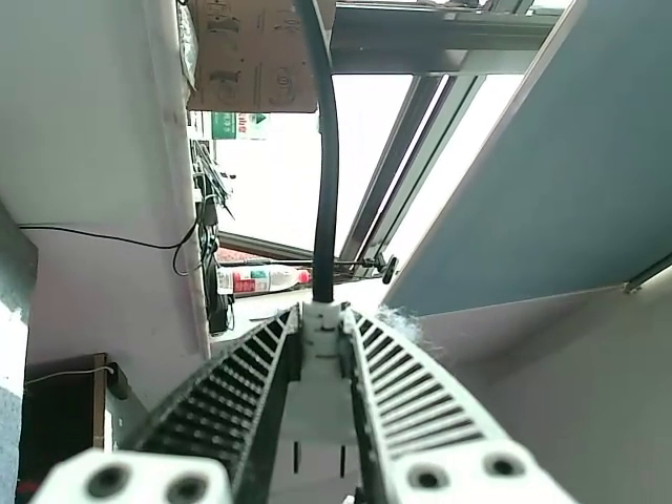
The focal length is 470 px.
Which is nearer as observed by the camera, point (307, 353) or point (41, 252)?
point (307, 353)

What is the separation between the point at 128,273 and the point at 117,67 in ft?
1.586

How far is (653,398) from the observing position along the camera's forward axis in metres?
1.155

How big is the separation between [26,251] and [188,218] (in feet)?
0.844

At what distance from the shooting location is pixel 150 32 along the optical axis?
0.479 metres

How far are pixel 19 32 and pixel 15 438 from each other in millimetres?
500

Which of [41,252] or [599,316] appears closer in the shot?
[41,252]

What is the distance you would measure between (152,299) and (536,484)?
1.031m

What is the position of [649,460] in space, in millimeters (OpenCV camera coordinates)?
(763, 512, 1155)

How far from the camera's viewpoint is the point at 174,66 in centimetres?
51.9

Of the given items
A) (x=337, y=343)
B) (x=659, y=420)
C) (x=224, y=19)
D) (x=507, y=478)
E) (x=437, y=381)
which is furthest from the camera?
(x=659, y=420)

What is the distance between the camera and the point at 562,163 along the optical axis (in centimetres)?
75.1

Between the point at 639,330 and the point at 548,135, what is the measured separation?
2.563ft

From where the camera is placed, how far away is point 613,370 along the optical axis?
127.8 cm

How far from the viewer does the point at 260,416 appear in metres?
0.092

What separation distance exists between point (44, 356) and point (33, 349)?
6.1cm

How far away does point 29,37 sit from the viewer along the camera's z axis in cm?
45.7

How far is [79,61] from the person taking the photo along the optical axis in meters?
0.493

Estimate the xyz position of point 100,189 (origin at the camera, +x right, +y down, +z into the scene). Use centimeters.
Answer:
(-33.7, -8.8, 67.6)

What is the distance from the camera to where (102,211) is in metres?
0.723

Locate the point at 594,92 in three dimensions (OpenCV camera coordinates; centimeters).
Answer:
(34.0, -20.9, 62.9)

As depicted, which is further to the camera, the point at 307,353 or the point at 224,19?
the point at 224,19

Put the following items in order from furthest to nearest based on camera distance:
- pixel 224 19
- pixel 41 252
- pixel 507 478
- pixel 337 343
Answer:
1. pixel 41 252
2. pixel 224 19
3. pixel 337 343
4. pixel 507 478
